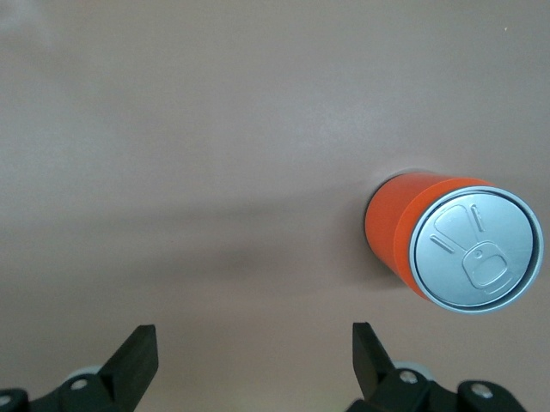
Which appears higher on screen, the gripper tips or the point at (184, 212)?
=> the point at (184, 212)
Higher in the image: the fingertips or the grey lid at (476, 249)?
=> the grey lid at (476, 249)
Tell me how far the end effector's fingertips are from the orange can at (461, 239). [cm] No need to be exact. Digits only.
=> 35
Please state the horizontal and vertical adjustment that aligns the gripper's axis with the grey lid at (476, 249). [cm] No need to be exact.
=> right: 26; down: 2
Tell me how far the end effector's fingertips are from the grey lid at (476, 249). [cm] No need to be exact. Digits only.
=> 36
